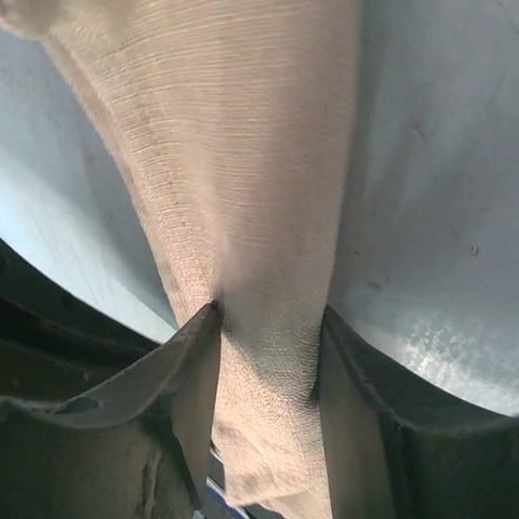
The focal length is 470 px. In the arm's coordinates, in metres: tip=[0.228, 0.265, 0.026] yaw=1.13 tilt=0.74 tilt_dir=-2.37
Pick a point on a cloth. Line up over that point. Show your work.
Cloth: at (243, 163)
Spot straight below the gripper: (267, 312)
Gap right in the picture ≈ -0.005 m
Gap up in the picture ≈ 0.051 m
Picture right, in the arm's axes = (cos(yaw), sin(yaw)) = (cos(1.13), sin(1.13)) = (0.427, 0.904)
Picture up, in the arm's axes = (-sin(yaw), cos(yaw)) = (-0.904, 0.427)
Move = gap right × picture right + gap up × picture up = -0.005 × (0.427, 0.904) + 0.051 × (-0.904, 0.427) = (-0.048, 0.017) m
Target = tip + move = (0.228, 0.265) + (-0.048, 0.017) = (0.180, 0.282) m
Length of the move = √((-0.048)² + 0.017²) = 0.051 m
Lined up before moving (within 0.02 m)? 0.051 ≥ 0.02, so no
